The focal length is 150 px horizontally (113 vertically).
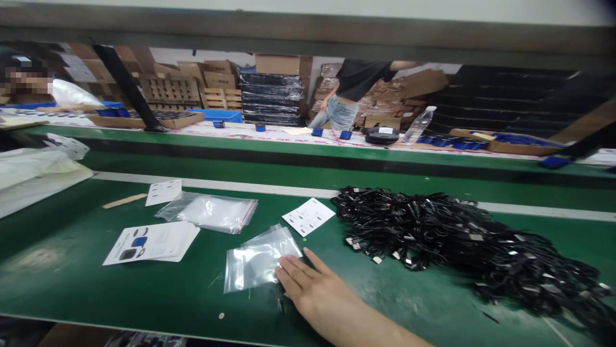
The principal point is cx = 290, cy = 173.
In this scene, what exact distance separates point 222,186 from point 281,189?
0.168 meters

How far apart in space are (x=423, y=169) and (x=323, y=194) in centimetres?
46.0

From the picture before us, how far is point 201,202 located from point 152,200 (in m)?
0.132

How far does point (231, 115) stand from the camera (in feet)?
4.665

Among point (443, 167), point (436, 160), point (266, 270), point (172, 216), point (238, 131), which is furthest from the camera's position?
point (238, 131)

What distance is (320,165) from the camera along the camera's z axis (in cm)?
56.7

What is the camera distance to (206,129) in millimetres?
860

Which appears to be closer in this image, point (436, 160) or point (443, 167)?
point (443, 167)

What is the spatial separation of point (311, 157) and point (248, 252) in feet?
1.509

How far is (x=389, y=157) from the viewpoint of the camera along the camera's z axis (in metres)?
0.647

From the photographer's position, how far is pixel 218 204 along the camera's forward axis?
347mm

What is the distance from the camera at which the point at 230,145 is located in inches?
26.02

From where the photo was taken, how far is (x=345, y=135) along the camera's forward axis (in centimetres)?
82.0

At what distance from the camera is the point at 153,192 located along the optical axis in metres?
0.394

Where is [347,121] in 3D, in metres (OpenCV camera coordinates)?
(0.533, -0.644, 1.415)

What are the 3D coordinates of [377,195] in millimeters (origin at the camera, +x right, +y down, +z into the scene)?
(216, 73, 378)

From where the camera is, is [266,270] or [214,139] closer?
[266,270]

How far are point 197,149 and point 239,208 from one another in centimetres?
44.9

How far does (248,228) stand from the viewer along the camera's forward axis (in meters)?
0.312

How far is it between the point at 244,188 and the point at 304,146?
41.3 cm

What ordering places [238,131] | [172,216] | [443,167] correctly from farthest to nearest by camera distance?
[238,131] → [443,167] → [172,216]

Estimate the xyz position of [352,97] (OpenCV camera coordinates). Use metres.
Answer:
(0.445, -0.720, 1.078)

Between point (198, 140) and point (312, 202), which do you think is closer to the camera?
point (312, 202)
